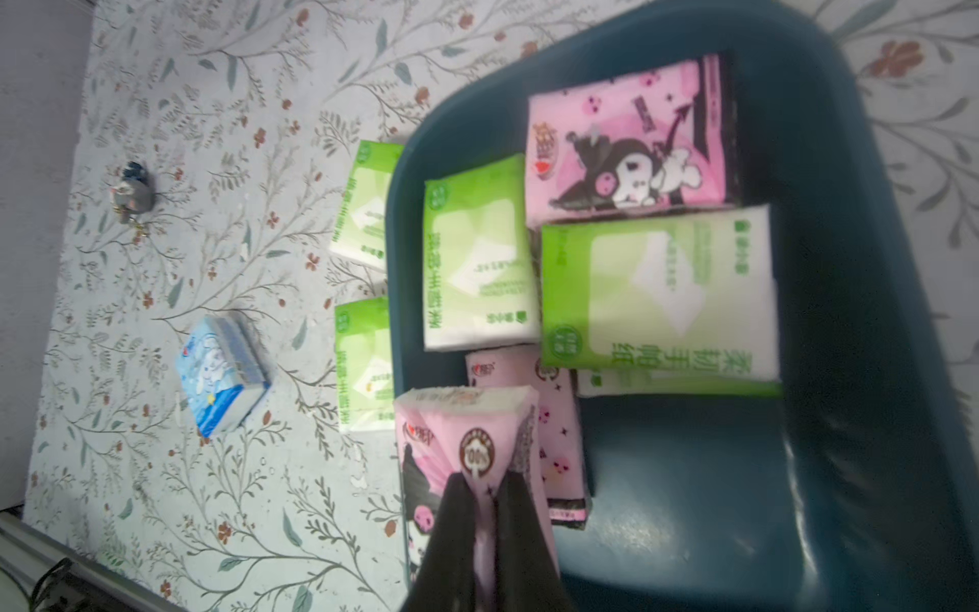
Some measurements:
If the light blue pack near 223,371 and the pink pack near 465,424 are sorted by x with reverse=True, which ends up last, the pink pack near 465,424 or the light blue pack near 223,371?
the light blue pack
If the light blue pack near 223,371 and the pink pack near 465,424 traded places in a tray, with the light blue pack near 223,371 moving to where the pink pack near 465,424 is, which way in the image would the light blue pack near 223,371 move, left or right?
right
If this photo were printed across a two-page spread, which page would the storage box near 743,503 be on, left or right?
right
